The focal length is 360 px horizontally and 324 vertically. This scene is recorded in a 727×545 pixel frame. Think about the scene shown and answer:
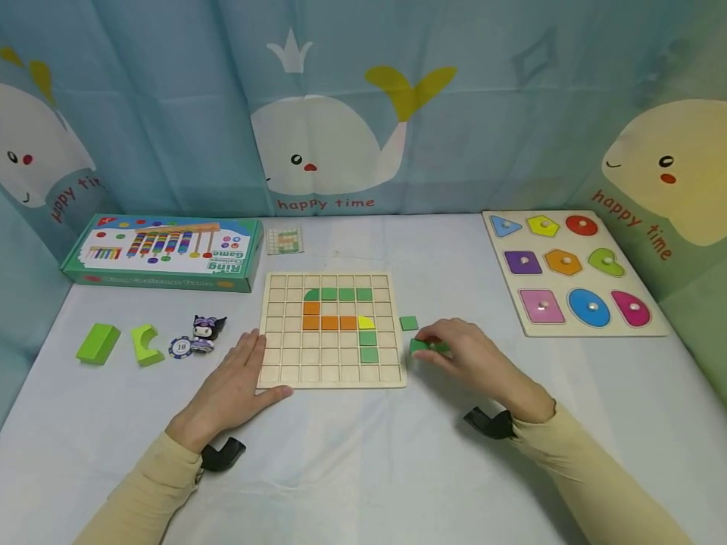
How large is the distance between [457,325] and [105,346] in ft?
1.69

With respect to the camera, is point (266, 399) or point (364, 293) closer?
point (266, 399)

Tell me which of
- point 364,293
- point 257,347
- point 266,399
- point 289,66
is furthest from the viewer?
point 364,293

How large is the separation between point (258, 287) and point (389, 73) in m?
0.41

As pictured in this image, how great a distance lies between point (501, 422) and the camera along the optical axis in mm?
441

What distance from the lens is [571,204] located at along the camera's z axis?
2.595 feet

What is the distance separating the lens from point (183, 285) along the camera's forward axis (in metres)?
0.58

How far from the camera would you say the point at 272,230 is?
692 millimetres

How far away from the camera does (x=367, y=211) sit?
0.72 meters

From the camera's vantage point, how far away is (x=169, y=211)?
674 millimetres

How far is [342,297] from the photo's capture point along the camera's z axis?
2.004 ft

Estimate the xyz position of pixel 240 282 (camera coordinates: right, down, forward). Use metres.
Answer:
(-0.202, 0.019, 0.573)

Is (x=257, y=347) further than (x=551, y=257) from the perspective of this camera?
No

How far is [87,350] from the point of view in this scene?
19.51 inches

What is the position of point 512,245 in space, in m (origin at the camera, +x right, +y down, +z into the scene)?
(0.278, -0.057, 0.711)

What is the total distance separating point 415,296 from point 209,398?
36.4 cm

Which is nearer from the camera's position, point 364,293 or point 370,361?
point 370,361

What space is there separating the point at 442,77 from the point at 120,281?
0.60 m

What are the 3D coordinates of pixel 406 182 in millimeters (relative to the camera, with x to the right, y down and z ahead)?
(77, -179, 655)

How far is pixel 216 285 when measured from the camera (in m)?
0.58

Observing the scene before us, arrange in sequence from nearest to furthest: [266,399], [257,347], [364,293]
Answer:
[266,399] < [257,347] < [364,293]

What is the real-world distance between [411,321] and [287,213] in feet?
1.10

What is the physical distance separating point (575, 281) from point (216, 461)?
0.65m
